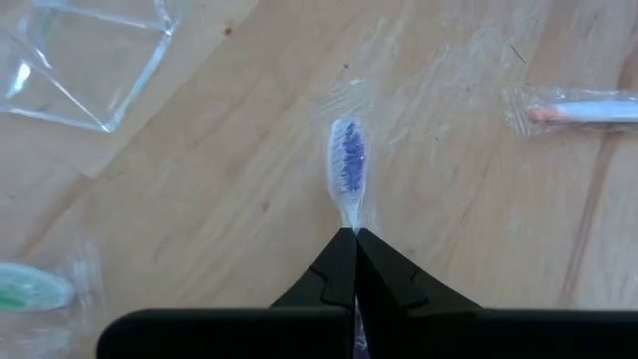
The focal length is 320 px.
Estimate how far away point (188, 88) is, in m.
0.145
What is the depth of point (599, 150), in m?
0.157
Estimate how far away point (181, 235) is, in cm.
12.4
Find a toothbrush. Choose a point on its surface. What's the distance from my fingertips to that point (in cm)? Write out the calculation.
Where the fingertips would meet: pixel (351, 239), depth ≈ 11.0 cm
Toothbrush: pixel (36, 290), depth ≈ 10.7 cm
Forward = object depth - fingertip depth = 10.7 - 11.0 = -0.3 cm
Right of the fingertips ≈ -10.5 cm
Down from the fingertips ≈ 1.7 cm
Distance = √(forward² + right² + down²) = √((-0.3)² + (-10.5)² + 1.7²) = 10.6 cm
